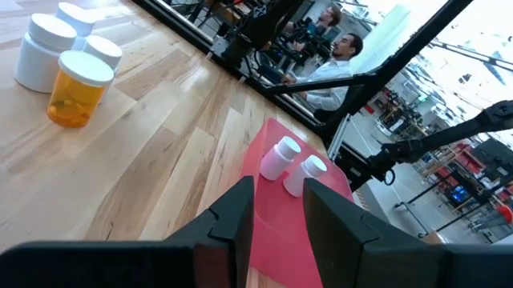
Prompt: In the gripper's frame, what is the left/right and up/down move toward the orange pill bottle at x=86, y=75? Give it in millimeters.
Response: Go 171 millimeters left and 36 millimeters up.

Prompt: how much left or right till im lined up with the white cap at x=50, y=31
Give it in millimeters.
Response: Best guess: 209 millimeters left.

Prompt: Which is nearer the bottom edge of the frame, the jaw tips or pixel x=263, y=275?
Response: Pixel x=263, y=275 is closer to the bottom edge than the jaw tips.

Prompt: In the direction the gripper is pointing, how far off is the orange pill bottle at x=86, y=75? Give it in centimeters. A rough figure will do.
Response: Still 15 centimeters.

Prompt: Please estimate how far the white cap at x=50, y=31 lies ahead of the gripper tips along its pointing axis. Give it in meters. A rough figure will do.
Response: Around 0.17 meters forward.

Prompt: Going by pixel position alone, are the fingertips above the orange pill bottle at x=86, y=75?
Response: No.

